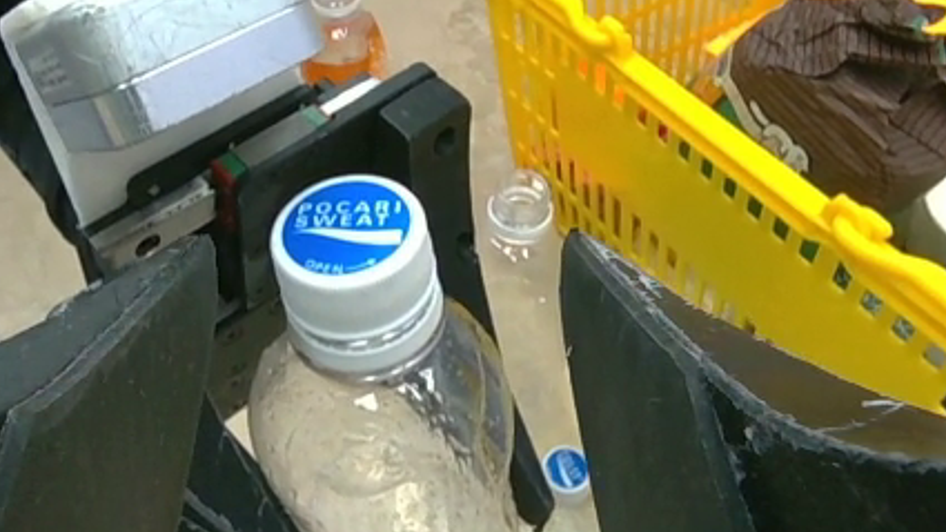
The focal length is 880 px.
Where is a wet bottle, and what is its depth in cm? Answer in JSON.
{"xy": [381, 401], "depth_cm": 17.0}
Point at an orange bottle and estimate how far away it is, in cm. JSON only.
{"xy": [352, 54], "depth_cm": 54.1}
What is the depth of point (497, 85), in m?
0.778
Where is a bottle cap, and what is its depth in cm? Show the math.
Pixel: (564, 466)
Edges: (566, 446), (566, 501)
Size in pixels = 501 - 446 = 55 px
Physical size ≈ 3.1 cm
Distance = focal length * physical size / size in pixels = 880 * 3.1 / 55 = 49.6 cm
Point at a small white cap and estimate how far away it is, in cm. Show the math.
Pixel: (352, 245)
Edges: (335, 178), (379, 373)
Size in pixels = sqrt((379 - 335)^2 + (373 - 178)^2) = 200 px
Physical size ≈ 3.8 cm
Distance = focal length * physical size / size in pixels = 880 * 3.8 / 200 = 16.7 cm
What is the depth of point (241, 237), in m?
0.193
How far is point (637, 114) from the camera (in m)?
0.461
